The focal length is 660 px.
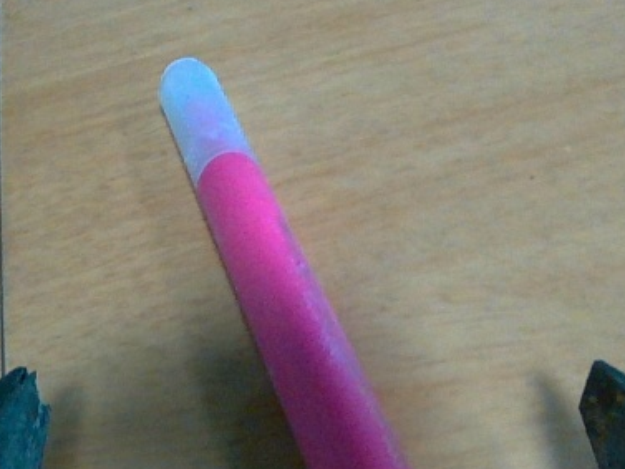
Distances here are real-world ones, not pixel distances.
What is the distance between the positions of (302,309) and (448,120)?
0.07 metres

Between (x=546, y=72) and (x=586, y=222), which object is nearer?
(x=586, y=222)

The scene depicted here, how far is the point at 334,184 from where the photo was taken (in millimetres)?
154

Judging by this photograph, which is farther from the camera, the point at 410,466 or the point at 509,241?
the point at 509,241

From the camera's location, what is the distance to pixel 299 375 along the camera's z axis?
0.11m

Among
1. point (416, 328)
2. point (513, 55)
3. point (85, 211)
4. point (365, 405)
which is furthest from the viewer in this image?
point (513, 55)

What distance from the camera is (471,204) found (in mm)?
149

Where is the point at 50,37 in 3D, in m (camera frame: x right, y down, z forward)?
(-0.081, -0.061, 0.200)

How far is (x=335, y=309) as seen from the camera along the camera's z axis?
0.14 m

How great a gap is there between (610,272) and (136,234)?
0.10 meters

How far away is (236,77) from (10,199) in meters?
0.07

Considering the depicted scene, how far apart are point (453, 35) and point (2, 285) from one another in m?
0.13

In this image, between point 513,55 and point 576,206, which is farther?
point 513,55

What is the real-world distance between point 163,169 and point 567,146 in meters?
0.10

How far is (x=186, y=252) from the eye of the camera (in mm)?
146

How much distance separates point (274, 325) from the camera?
12.0cm

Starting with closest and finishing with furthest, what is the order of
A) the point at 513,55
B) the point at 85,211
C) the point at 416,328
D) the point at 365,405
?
the point at 365,405
the point at 416,328
the point at 85,211
the point at 513,55

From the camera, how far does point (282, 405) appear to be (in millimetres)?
117

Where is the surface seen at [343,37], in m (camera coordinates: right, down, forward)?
(0.008, -0.054, 0.187)

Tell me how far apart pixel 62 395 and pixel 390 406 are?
64 mm

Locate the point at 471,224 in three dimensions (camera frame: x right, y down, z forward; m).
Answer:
(0.034, -0.002, 0.146)

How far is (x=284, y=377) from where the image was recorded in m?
0.12

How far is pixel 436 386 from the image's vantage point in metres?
0.12
